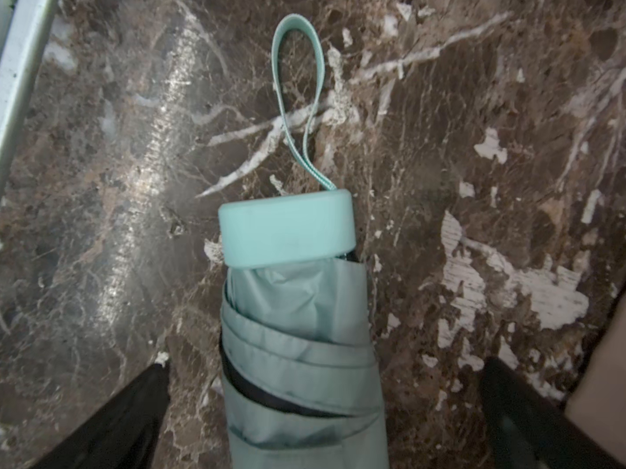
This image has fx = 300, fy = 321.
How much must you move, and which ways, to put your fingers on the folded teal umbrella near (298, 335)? left: 0.4 inches, up: 0.0 inches, forward: 0.7 inches
